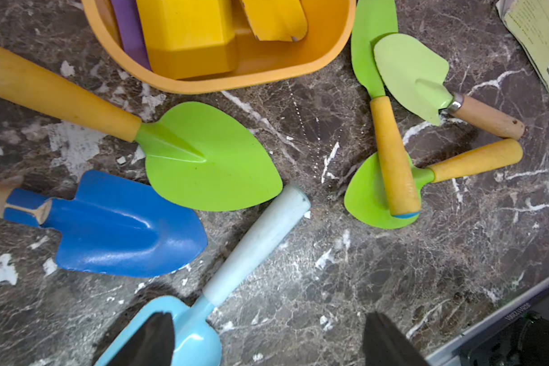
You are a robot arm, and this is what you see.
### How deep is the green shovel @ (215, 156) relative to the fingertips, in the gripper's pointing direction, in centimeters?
approx. 14.5 centimetres

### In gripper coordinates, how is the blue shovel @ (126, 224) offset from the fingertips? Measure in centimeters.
left by 9.8 centimetres / down by 4.5 centimetres / forward by 10.4 centimetres

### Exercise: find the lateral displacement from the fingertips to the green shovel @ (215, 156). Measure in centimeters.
left by 4.1 centimetres

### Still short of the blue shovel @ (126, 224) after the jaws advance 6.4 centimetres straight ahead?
yes

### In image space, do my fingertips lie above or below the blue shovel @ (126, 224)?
below

